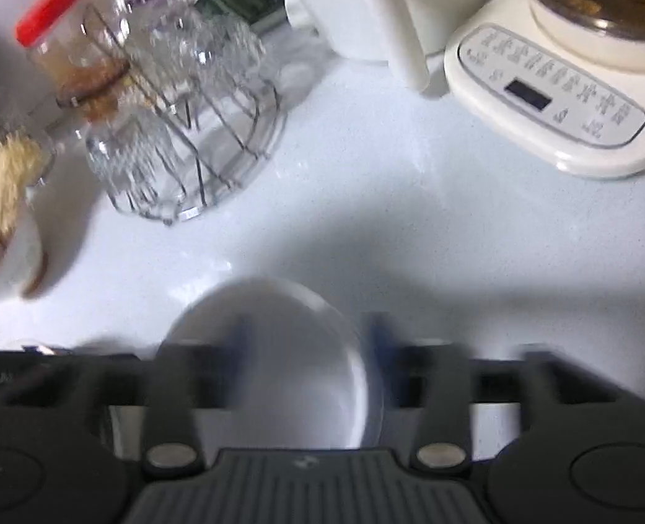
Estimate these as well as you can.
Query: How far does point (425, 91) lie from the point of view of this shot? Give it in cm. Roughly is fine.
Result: Roughly 32 centimetres
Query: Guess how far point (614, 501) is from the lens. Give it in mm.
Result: Roughly 45 millimetres
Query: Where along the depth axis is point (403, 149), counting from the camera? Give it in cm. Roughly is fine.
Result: Roughly 31 centimetres
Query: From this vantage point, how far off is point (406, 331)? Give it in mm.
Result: Roughly 252 millimetres
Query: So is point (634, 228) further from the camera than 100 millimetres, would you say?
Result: Yes
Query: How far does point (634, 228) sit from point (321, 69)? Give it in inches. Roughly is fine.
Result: Roughly 11 inches
